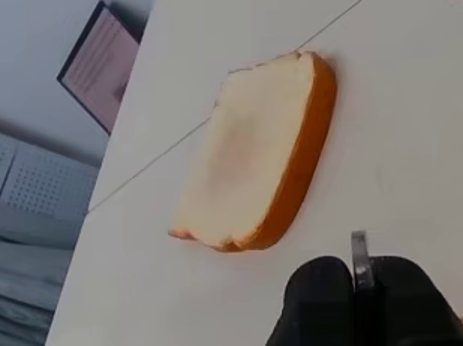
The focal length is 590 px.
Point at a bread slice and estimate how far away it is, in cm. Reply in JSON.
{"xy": [267, 128], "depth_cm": 29.6}
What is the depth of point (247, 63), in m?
0.389
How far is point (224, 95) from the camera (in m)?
0.369
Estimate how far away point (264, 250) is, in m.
0.284
